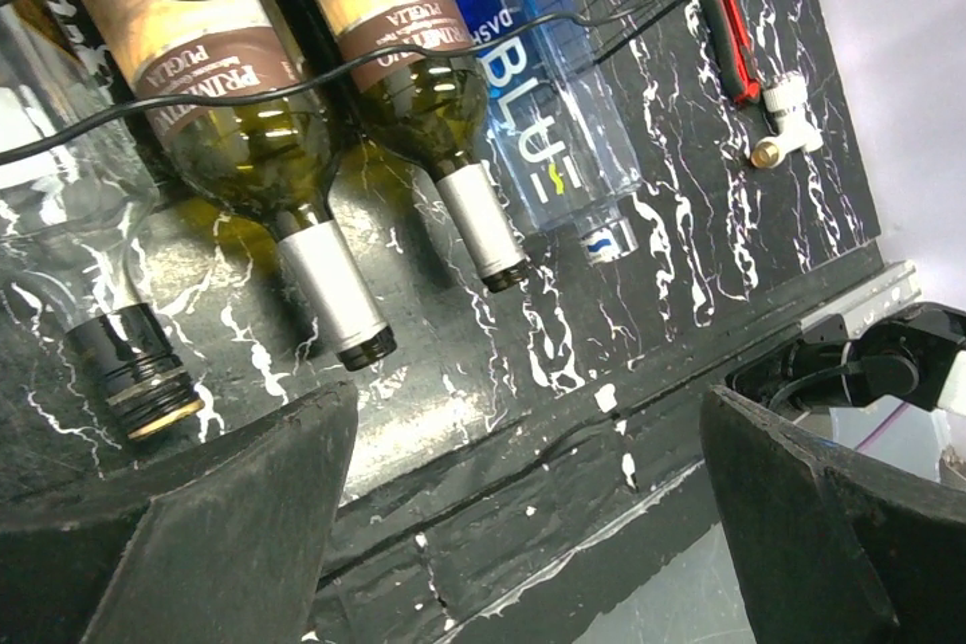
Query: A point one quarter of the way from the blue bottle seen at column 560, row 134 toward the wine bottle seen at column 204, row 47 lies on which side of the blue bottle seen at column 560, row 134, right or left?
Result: left
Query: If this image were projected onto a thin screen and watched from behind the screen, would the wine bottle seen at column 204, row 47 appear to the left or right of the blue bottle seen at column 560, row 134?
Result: right
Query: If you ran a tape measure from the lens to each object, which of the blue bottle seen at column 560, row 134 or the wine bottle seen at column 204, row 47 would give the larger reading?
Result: the blue bottle
